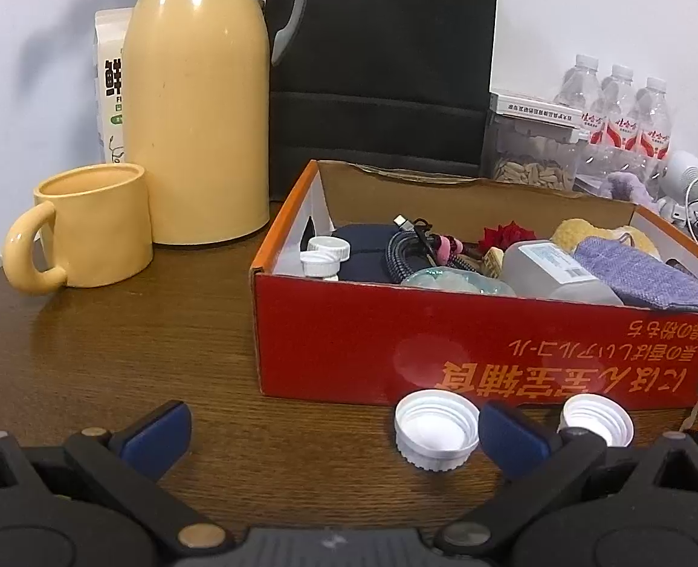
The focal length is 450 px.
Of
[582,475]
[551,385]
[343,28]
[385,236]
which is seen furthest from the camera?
[343,28]

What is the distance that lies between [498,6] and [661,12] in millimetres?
279

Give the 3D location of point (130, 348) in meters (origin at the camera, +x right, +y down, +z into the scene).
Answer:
(-0.132, 0.039, 0.248)

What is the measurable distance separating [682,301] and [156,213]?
0.38 metres

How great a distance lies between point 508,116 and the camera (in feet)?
1.39

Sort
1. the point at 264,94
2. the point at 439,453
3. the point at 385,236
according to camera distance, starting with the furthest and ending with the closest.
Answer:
the point at 264,94 → the point at 385,236 → the point at 439,453

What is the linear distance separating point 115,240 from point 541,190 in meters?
0.37

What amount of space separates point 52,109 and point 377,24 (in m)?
0.52

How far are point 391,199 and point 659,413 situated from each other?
0.919ft

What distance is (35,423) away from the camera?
0.601ft

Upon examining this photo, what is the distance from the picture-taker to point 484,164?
496mm

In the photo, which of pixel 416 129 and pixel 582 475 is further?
pixel 416 129

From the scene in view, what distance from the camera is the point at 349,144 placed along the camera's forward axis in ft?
1.60

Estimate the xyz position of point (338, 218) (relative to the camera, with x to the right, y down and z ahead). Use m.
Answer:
(-0.009, -0.059, 0.407)

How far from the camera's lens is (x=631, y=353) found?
0.20 meters

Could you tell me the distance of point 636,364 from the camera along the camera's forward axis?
0.20m

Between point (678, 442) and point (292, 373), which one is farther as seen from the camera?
point (292, 373)

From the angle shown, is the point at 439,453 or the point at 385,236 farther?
the point at 385,236

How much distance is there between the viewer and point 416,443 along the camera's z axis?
180 millimetres

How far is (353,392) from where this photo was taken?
214 mm

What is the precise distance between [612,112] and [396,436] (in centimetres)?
56.3

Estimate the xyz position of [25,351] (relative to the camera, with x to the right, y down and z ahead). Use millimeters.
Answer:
(-206, 42, 231)

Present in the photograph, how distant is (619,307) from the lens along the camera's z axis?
184 millimetres
